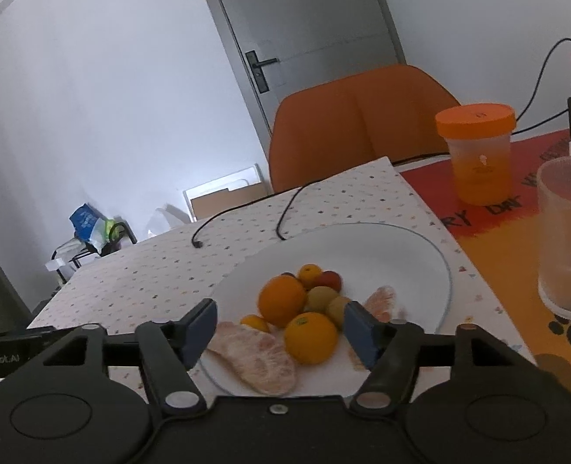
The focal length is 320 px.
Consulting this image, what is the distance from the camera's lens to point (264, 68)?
1522 millimetres

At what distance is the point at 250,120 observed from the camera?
1.666 m

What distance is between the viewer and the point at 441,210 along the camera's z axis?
365 mm

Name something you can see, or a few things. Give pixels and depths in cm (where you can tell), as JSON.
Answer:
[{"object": "plate", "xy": [400, 245], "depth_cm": 27.7}, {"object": "fruit", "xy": [295, 306]}]

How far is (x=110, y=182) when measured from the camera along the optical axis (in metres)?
1.812

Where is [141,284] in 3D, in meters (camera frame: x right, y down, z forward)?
(-0.215, 0.080, 0.451)

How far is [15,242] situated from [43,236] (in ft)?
1.275

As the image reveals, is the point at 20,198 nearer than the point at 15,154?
No

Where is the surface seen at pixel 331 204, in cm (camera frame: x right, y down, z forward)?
(6.6, -3.9, 46.9)

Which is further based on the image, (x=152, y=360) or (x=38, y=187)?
(x=38, y=187)

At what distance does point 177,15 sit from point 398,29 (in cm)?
116.2

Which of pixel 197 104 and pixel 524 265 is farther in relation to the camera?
pixel 197 104

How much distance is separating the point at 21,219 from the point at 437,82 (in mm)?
2729

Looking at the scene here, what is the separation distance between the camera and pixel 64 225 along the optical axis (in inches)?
76.61

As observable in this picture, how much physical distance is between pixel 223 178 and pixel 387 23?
4.108 ft

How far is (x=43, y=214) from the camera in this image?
1905mm

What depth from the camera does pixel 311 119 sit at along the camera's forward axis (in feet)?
2.321

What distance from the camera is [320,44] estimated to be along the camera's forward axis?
1462 millimetres
